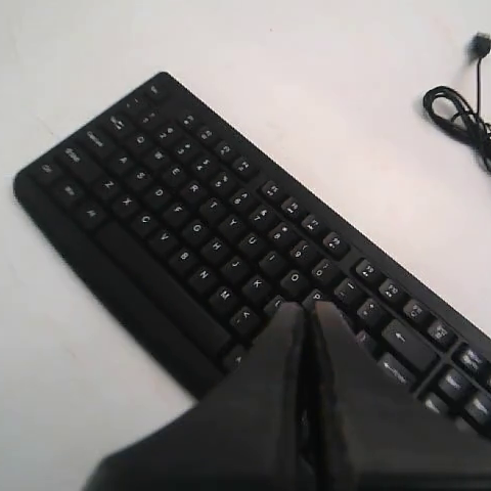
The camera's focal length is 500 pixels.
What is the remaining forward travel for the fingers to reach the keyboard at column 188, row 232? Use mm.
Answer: 208 millimetres
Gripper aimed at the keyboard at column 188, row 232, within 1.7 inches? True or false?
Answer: False
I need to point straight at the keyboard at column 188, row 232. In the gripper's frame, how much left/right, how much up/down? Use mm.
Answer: 71 millimetres to the left; 47 millimetres down
